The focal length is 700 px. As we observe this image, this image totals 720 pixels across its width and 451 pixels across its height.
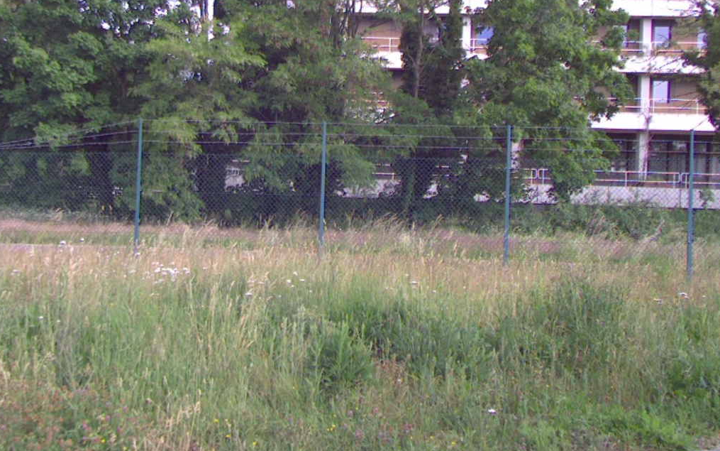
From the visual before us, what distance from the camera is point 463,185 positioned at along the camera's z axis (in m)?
25.3

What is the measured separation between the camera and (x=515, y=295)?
732cm

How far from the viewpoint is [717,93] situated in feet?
94.0

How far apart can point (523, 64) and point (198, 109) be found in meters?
10.1

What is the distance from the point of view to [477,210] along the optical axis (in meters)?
24.6

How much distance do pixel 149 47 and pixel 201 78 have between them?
6878 mm

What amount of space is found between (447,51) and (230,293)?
19167 millimetres

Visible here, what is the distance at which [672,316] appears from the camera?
295 inches

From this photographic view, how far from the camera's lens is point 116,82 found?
22.6m

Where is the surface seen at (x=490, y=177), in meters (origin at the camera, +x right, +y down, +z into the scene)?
(4.63, -1.71, 26.51)

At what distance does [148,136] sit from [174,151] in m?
1.20

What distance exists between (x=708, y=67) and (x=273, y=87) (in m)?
15.0

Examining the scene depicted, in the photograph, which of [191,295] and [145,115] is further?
[145,115]

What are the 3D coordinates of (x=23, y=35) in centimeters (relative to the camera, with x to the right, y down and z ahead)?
(-1021, -553, 1998)

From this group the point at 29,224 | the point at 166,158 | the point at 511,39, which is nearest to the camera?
the point at 29,224

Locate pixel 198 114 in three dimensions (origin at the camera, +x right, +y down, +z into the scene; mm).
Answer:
(-4650, -3073, 19772)

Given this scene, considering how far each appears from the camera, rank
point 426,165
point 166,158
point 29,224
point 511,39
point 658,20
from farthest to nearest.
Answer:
point 658,20 → point 426,165 → point 166,158 → point 511,39 → point 29,224

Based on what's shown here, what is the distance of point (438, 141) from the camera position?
76.6 feet

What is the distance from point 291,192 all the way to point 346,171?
4.32m

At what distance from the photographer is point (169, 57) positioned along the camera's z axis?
19104mm

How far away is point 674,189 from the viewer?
38.7 metres

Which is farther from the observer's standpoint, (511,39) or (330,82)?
(330,82)

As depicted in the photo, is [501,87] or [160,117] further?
[501,87]
